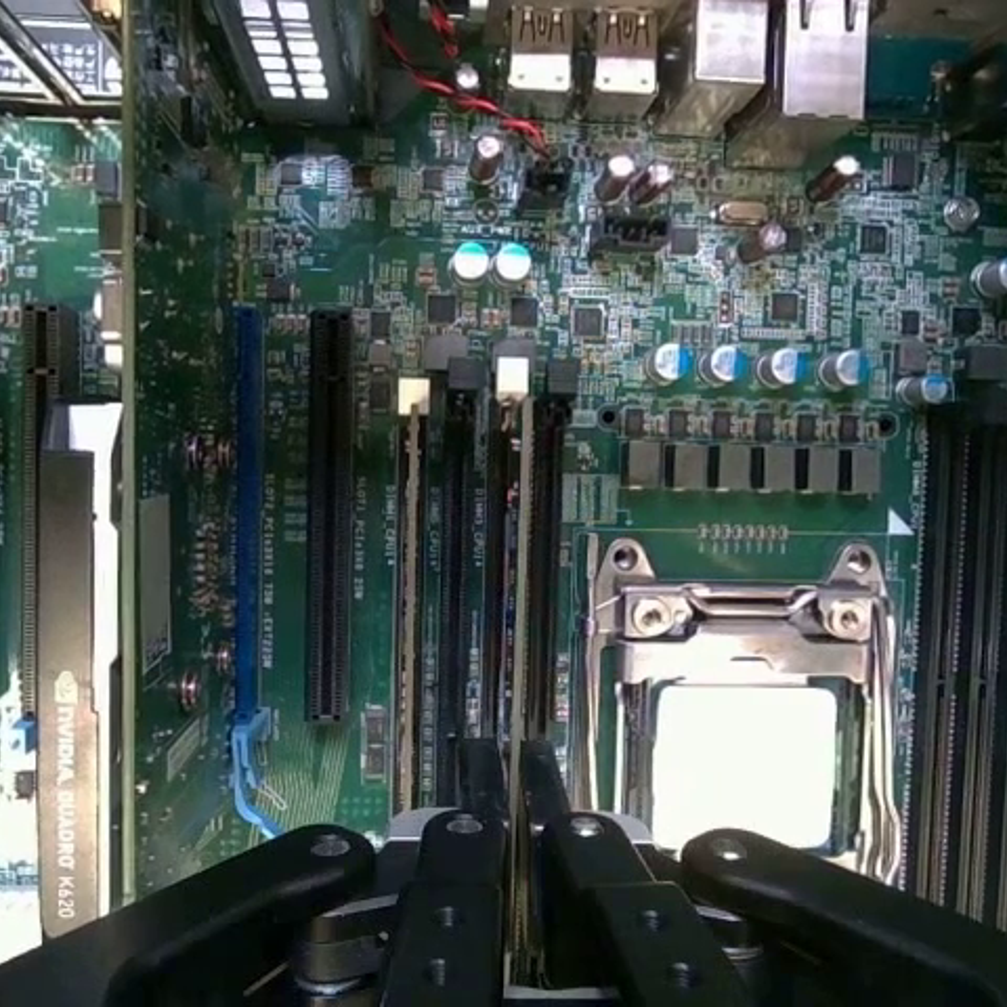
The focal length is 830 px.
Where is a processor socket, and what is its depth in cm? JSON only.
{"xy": [739, 712], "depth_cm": 18.8}
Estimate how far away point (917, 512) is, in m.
0.19
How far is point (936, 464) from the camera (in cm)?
19.2
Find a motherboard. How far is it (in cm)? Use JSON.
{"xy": [403, 273], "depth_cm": 18.6}
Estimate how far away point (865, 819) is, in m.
0.19
